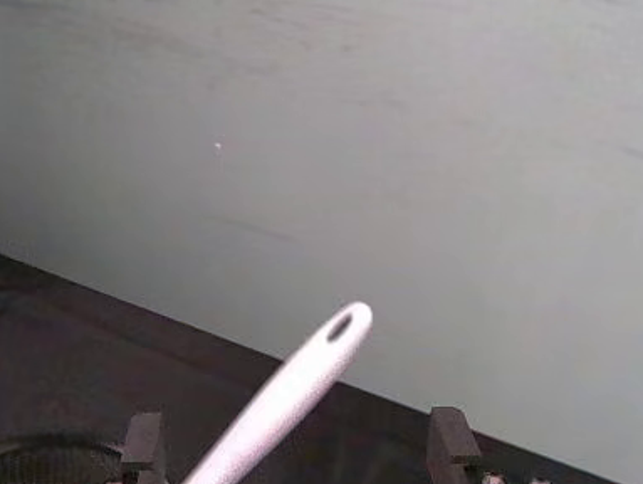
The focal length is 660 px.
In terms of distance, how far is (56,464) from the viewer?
0.796 feet

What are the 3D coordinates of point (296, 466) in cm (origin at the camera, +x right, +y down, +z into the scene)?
(-1.6, 13.6, 41.5)

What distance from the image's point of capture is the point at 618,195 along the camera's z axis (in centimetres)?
66.7

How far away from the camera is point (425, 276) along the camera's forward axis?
77.1 cm

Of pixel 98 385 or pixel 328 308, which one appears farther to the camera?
pixel 328 308

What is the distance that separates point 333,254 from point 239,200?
131 mm

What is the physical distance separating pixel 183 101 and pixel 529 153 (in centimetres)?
38.8

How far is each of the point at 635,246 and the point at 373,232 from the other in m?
0.262

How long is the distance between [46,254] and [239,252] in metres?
0.324

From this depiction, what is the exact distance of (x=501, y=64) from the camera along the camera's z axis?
0.645 m

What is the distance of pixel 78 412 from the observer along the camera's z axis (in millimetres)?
428

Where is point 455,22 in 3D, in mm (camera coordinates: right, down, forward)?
(129, -212, 640)

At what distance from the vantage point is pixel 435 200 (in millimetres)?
727

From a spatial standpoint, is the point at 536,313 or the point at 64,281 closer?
the point at 64,281

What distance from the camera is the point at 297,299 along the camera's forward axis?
0.839 meters

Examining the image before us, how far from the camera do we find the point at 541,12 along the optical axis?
61.5 cm

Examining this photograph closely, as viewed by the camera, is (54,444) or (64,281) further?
(64,281)

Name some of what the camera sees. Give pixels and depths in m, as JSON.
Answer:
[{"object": "spoon", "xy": [252, 429], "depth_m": 0.207}]
